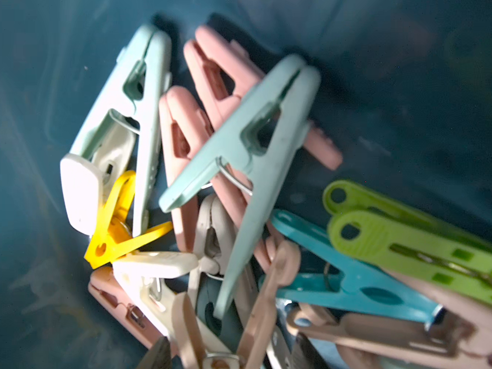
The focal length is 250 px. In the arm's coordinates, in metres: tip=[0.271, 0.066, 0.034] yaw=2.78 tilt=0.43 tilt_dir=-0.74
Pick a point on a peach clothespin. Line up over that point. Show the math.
Peach clothespin: pixel (220, 368)
Going straight down, the gripper lands at: (230, 349)
Gap right in the picture: about -0.001 m
Gap up in the picture: about -0.001 m
Picture right, in the arm's axes = (cos(yaw), sin(yaw)) = (cos(2.78), sin(2.78)) = (-0.935, 0.354)
Picture up, in the arm's axes = (-sin(yaw), cos(yaw)) = (-0.354, -0.935)
Move = gap right * picture right + gap up * picture up = -0.001 * (-0.935, 0.354) + (-0.001) * (-0.354, -0.935) = (0.001, 0.001) m
Goal = tip + move = (0.271, 0.066) + (0.001, 0.001) = (0.272, 0.067) m
Length of the move = sqrt(0.001^2 + 0.001^2) = 0.001 m
Lined up before moving (within 0.02 m)? 0.001 < 0.02, so yes
